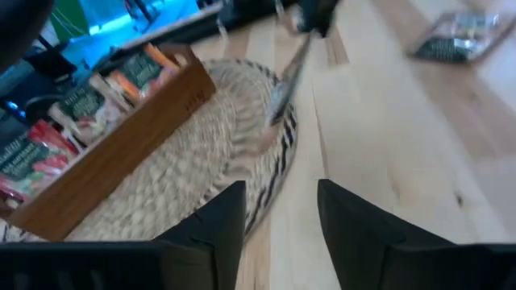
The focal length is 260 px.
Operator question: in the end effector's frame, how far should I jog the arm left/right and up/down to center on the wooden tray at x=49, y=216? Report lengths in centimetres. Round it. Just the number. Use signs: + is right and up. [-21, -9]
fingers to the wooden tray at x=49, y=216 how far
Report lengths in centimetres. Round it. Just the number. 25
